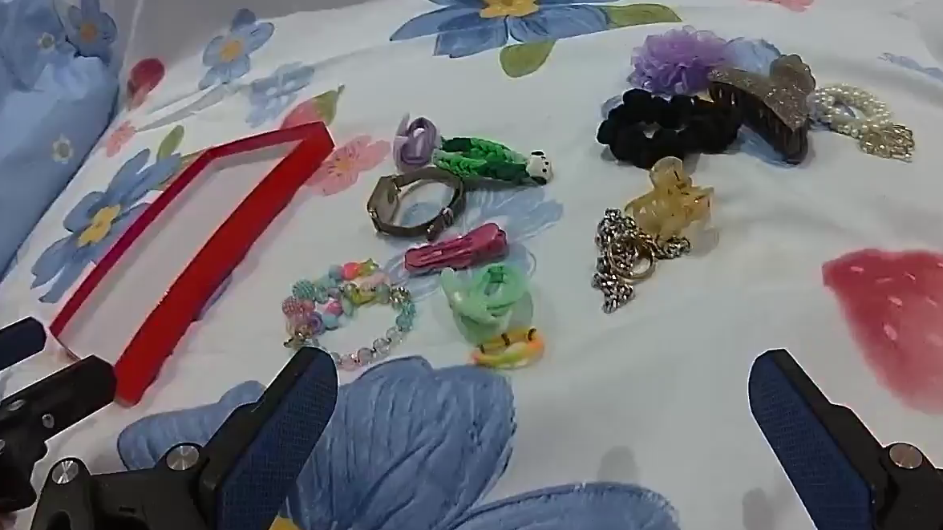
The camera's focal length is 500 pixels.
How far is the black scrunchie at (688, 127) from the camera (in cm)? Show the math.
Physical size ≈ 8.1 cm
Edges: (601, 124), (733, 140)
Size in pixels = √((733 - 601)² + (140 - 124)²) = 133 px
Depth = focal length · physical size / size in pixels = 500 · 8.1 / 133 = 30.5 cm
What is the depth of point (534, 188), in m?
0.303
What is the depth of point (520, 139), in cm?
34.6
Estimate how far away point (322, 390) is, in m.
0.099
